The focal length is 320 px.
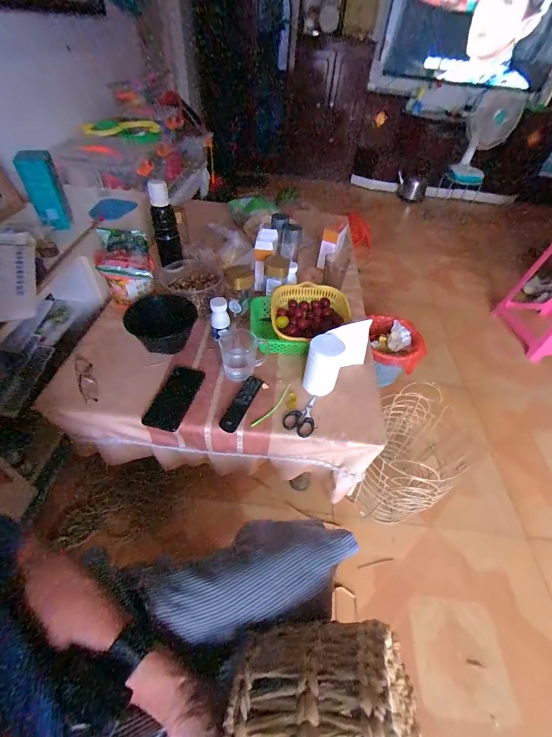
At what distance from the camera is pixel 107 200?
1110 mm

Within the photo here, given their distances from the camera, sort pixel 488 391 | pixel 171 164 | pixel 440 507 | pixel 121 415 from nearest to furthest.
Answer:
pixel 121 415 < pixel 440 507 < pixel 488 391 < pixel 171 164

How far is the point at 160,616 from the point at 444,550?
0.850 meters

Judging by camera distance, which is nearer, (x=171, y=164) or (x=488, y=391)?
(x=488, y=391)

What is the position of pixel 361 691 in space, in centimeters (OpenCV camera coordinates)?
(8.7, 32.9, 32.4)

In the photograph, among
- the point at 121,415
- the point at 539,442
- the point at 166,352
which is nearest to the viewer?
the point at 121,415

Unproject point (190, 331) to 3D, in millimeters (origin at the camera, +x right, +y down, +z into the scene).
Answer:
(-215, -92, 800)

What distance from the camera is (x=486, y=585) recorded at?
33.07 inches

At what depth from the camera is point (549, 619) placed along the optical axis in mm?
750

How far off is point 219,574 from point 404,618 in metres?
0.645

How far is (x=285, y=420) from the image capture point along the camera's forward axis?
2.196 feet

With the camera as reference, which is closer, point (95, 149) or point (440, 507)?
point (440, 507)

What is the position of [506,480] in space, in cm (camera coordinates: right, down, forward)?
(78.6, 38.1, 108.5)

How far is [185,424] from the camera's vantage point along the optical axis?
651 millimetres

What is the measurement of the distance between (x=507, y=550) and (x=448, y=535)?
144 mm

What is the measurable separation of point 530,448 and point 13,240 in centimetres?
171.6

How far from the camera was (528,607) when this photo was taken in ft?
2.553

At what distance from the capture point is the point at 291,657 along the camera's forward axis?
0.370 meters

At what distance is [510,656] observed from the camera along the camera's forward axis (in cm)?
74.2

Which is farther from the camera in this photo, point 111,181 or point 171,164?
point 171,164

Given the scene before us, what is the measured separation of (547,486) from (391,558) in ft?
2.065

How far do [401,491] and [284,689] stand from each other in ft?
1.775

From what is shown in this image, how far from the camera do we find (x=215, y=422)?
65.8 cm
